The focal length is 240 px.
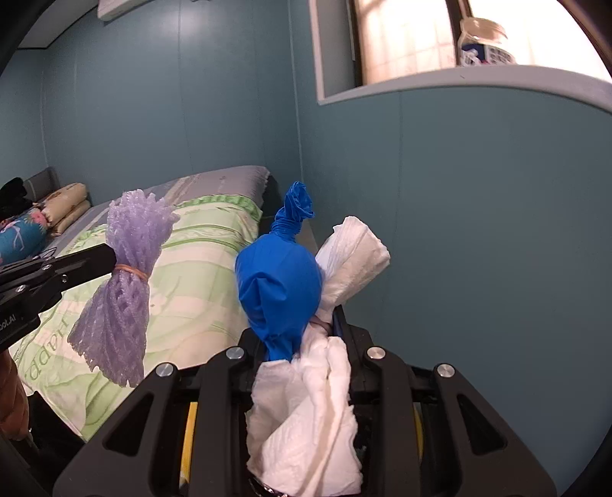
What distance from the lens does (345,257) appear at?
0.359 feet

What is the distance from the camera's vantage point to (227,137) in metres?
1.552

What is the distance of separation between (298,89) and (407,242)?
4.645 feet

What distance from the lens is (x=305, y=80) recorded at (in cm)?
103.1

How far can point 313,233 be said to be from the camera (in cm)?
163.8

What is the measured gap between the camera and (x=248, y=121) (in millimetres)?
1517

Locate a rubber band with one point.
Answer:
(132, 270)

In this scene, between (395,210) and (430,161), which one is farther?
(395,210)

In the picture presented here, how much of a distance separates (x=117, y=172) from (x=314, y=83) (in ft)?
5.834

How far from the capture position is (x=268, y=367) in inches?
2.83

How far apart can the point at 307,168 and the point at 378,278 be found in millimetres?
1089

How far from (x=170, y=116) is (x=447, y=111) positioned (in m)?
1.869

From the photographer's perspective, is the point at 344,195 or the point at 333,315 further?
the point at 344,195

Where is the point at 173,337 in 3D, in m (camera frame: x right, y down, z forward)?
(-0.217, 0.145, 0.321)

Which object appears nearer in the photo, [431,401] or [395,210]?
[431,401]

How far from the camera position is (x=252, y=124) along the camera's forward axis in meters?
1.535

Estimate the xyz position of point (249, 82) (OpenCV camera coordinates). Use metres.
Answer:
(-0.410, -1.202, 1.356)

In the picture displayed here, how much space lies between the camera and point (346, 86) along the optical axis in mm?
818
